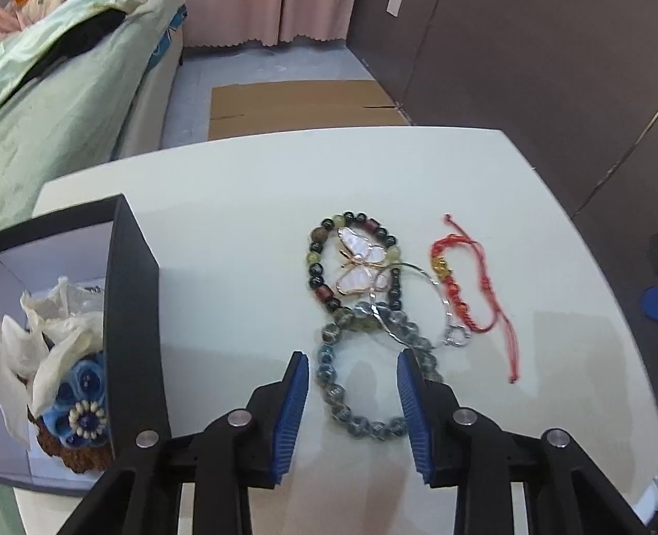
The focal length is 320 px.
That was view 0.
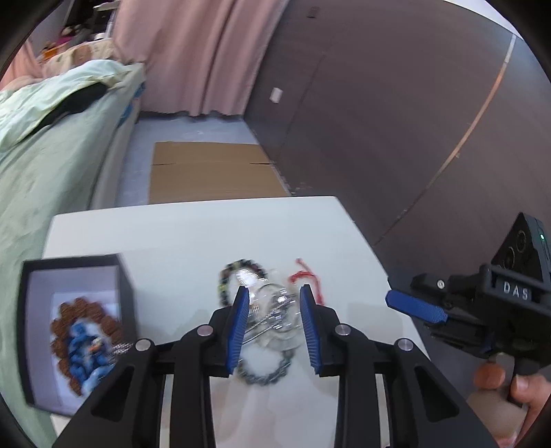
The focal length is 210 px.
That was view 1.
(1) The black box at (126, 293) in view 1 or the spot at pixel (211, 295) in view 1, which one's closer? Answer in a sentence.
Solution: Comparing the spot at pixel (211, 295) in view 1 and the black box at (126, 293) in view 1, the smaller distance from the camera belongs to the black box at (126, 293) in view 1.
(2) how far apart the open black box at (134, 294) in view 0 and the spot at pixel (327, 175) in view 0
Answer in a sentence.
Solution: The distance of the open black box at (134, 294) in view 0 from the spot at pixel (327, 175) in view 0 is about 14.6 centimetres.
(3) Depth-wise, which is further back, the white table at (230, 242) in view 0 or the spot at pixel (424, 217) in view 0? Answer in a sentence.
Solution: Checking the white table at (230, 242) in view 0 against the spot at pixel (424, 217) in view 0, the farther from the camera turns out to be the spot at pixel (424, 217) in view 0.
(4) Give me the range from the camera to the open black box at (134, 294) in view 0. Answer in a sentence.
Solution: The image puts the open black box at (134, 294) in view 0 at a depth of 11.8 centimetres.
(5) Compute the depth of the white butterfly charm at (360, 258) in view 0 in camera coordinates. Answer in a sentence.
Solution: Measured from the camera, the white butterfly charm at (360, 258) in view 0 is 17.8 centimetres away.
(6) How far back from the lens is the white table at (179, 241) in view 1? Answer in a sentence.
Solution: Measured from the camera, the white table at (179, 241) in view 1 is 21.3 centimetres away.
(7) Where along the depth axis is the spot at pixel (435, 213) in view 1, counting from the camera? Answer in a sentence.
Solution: Along the camera's viewing axis, the spot at pixel (435, 213) in view 1 is 47.8 centimetres out.
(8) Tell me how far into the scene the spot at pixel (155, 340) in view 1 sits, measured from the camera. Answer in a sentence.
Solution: From where the picture was taken, the spot at pixel (155, 340) in view 1 is about 14.5 centimetres away.
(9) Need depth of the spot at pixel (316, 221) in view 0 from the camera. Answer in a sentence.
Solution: The spot at pixel (316, 221) in view 0 has a depth from the camera of 19.2 centimetres.
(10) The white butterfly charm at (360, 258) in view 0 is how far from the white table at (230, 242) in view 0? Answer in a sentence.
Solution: The distance of the white table at (230, 242) in view 0 from the white butterfly charm at (360, 258) in view 0 is about 7.5 centimetres.
